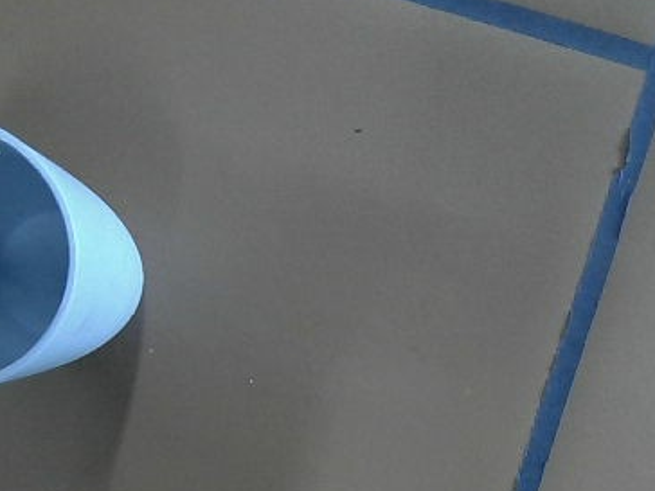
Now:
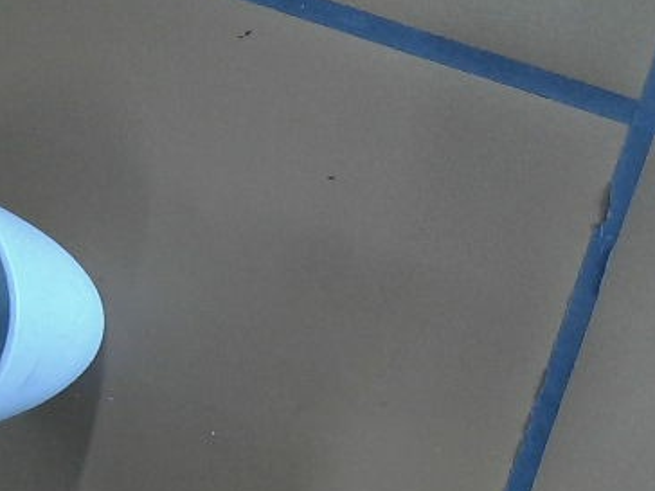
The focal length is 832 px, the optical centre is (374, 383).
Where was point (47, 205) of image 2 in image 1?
[85, 165]
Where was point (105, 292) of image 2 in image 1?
[143, 247]
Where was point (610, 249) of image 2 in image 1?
[630, 192]
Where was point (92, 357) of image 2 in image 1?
[134, 310]
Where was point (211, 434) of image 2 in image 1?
[249, 382]
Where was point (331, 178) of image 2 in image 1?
[358, 131]
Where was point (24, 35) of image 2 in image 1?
out of view
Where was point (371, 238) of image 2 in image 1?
[398, 188]
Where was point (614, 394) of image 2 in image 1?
[636, 334]
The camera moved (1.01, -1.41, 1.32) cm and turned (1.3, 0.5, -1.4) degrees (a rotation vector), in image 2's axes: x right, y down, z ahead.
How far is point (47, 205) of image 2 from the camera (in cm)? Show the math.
In image 1: (85, 165)
Lens distortion: small
Corrected for the turn = (85, 165) rotated by (-1.3, -0.5, 1.4) degrees = (84, 177)
Disparity in x = 84 - 47 = 37 px
Pixels from centre = 84 - 374 = -290 px
Depth = (focal length * move right - pixels from centre * move ahead) / disparity = (832 * 1.01 - (-290) * 1.32) / 37 = (840.32 - (-382.8)) / 37 = 1223.12 / 37 = 33.1 cm
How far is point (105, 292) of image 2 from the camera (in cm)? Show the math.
In image 1: (143, 247)
Lens distortion: small
Corrected for the turn = (143, 247) rotated by (-1.3, -0.5, 1.4) degrees = (139, 260)
Disparity in x = 139 - 105 = 34 px
Pixels from centre = 139 - 374 = -235 px
Depth = (focal length * move right - pixels from centre * move ahead) / disparity = (832 * 1.01 - (-235) * 1.32) / 34 = (840.32 - (-310.2)) / 34 = 1150.52 / 34 = 33.8 cm
